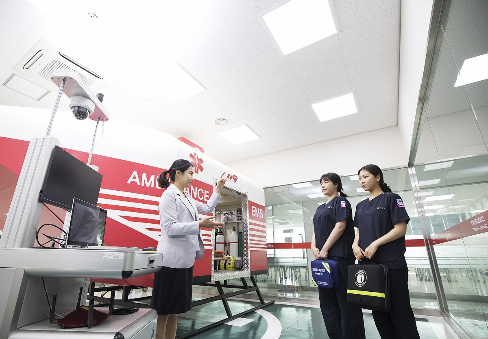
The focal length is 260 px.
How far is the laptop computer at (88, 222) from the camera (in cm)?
129.0
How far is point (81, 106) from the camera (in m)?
1.525
